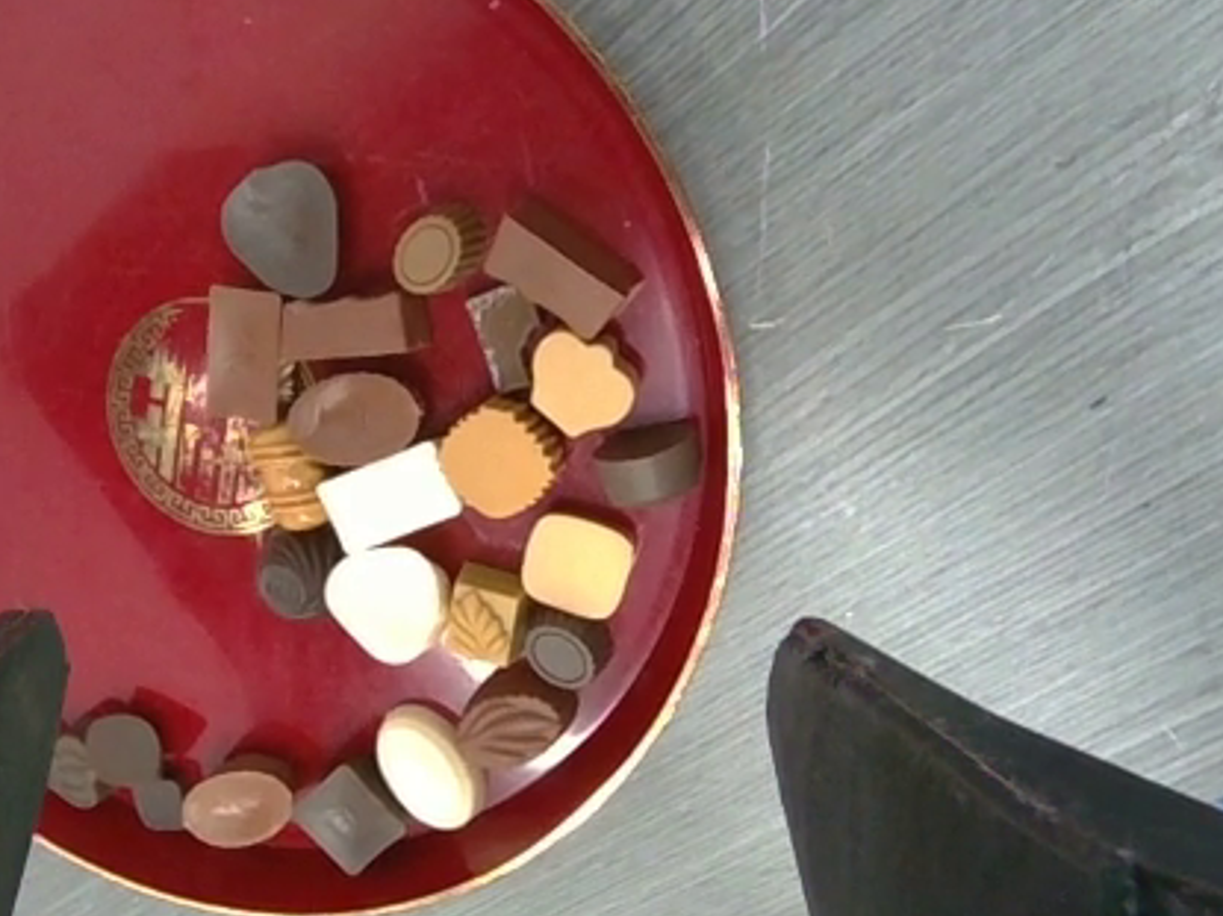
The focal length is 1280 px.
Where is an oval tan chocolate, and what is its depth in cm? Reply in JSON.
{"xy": [355, 413], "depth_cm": 33.4}
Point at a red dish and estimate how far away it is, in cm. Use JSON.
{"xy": [172, 13], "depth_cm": 33.9}
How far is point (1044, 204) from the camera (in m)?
0.288
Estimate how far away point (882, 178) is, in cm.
29.7
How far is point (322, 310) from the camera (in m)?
0.328
